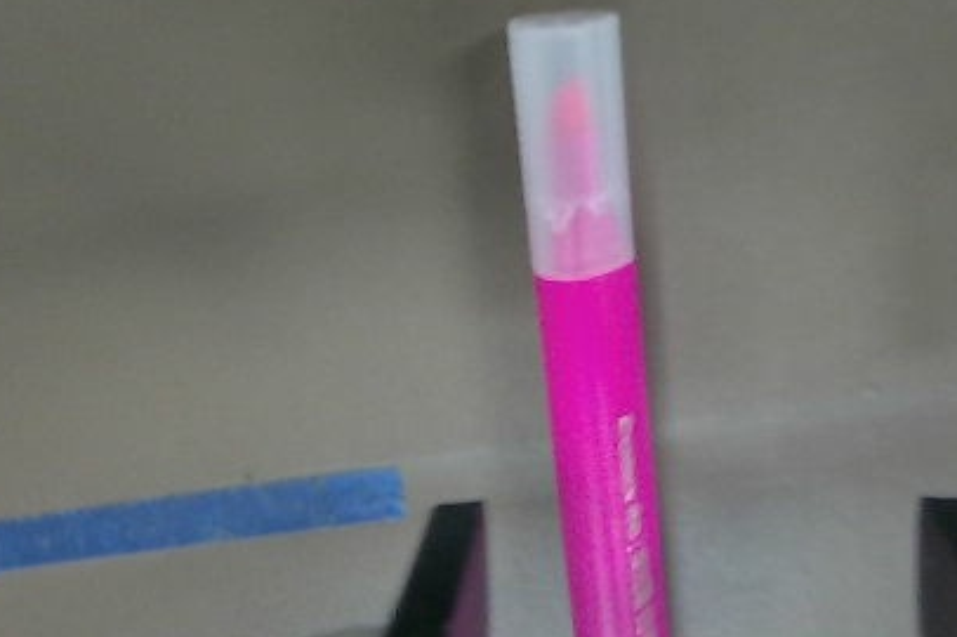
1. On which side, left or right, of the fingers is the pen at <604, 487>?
left
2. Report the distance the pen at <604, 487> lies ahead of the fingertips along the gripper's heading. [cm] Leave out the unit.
0.9
